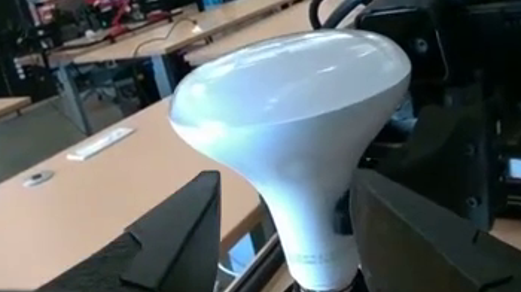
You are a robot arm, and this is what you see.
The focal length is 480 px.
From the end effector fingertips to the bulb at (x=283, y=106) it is 6.7 cm.
